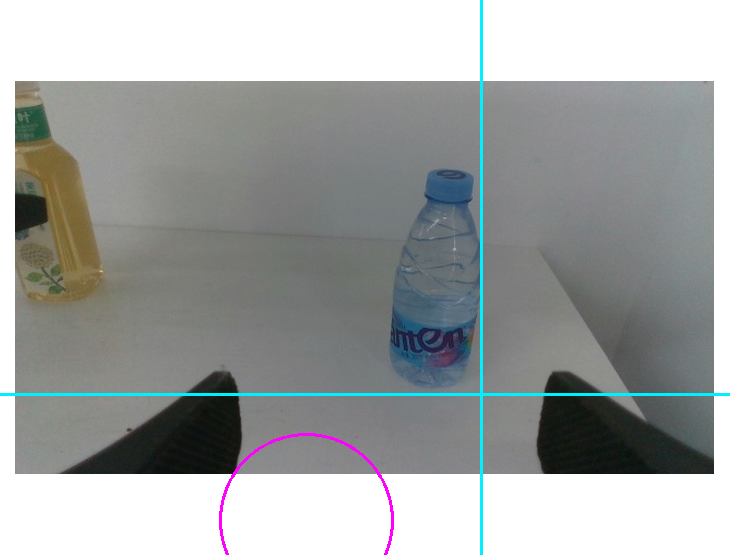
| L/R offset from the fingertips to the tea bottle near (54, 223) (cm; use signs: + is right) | -28.7 |
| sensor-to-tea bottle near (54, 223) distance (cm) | 44.8 |
